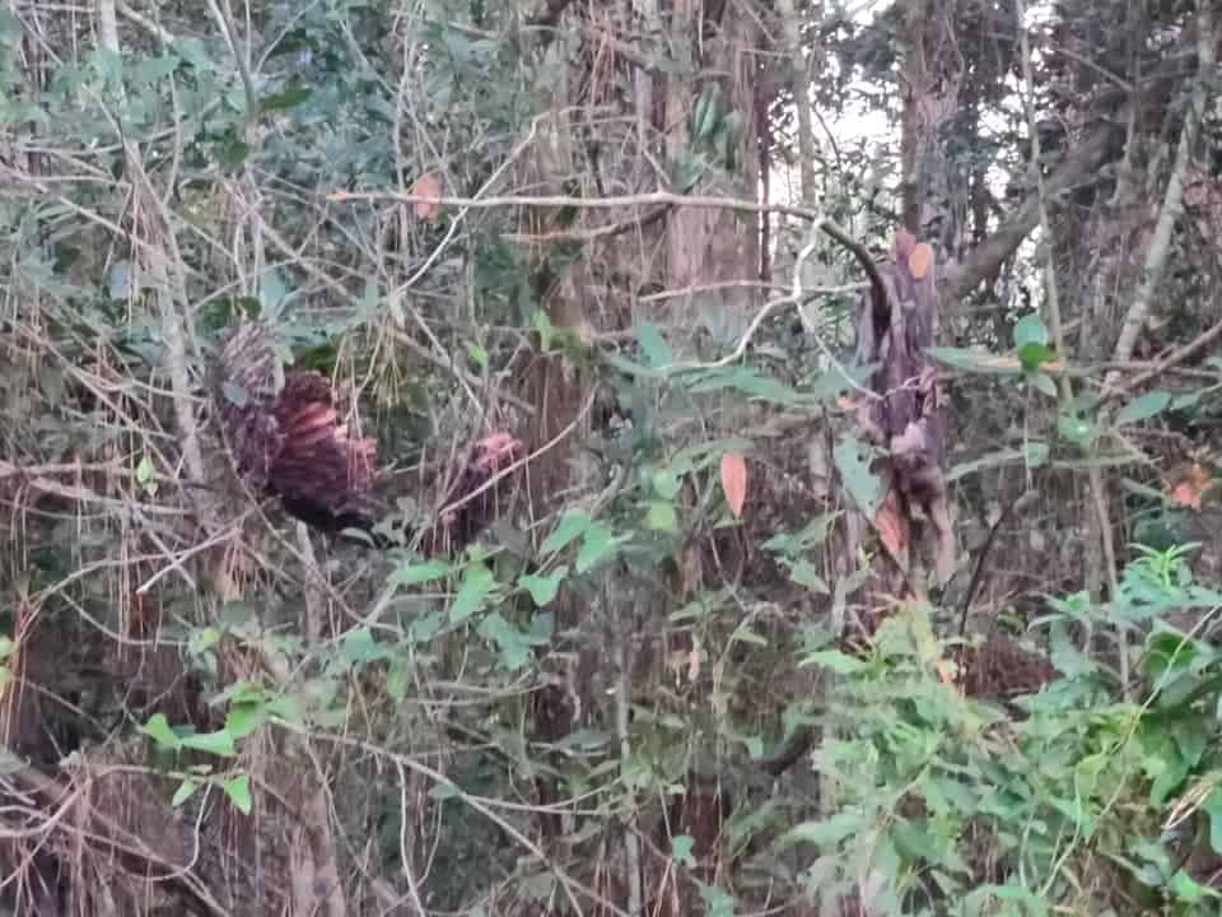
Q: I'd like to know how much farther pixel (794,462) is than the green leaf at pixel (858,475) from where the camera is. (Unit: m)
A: 0.62
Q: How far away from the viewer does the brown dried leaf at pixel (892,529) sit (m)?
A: 2.84
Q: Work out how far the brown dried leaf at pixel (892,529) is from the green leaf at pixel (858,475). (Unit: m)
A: 0.14
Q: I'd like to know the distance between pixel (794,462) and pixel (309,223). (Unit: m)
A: 0.91
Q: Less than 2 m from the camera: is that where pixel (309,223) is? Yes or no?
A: No
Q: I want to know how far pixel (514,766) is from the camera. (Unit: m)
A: 3.38
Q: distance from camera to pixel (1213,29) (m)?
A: 4.13
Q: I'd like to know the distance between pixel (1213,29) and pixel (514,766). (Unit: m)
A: 2.00
